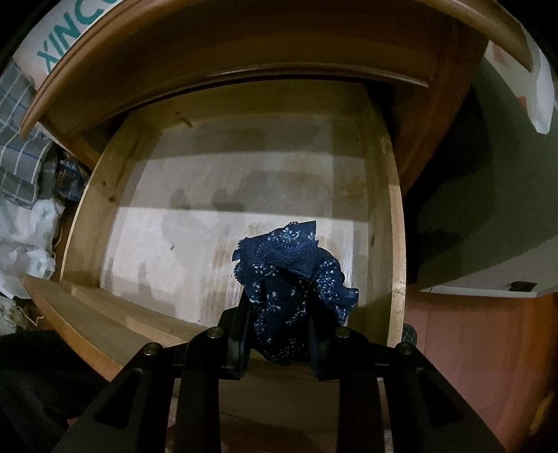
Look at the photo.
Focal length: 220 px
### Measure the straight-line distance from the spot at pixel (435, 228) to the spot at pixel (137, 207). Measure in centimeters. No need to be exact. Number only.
45

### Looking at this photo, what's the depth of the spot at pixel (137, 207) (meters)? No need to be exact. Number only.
0.26

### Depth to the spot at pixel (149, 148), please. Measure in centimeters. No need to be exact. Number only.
29

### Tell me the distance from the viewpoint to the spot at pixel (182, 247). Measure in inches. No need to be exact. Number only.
9

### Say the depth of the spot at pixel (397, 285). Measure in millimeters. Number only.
119

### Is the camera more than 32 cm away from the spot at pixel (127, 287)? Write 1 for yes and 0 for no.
0

